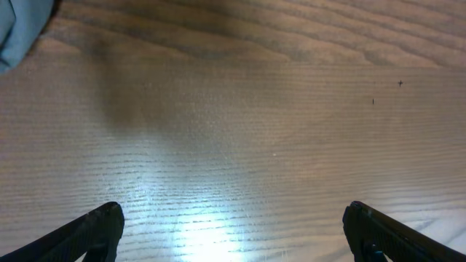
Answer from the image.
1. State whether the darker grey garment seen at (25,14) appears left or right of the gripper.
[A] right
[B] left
[B]
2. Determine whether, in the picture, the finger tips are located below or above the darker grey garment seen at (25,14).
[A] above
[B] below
[B]
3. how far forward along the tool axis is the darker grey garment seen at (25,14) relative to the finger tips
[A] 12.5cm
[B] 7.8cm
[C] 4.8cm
[B]
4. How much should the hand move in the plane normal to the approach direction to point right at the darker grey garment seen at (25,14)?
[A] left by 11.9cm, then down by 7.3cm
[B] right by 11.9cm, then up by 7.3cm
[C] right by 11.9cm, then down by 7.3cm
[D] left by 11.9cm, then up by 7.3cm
[D]
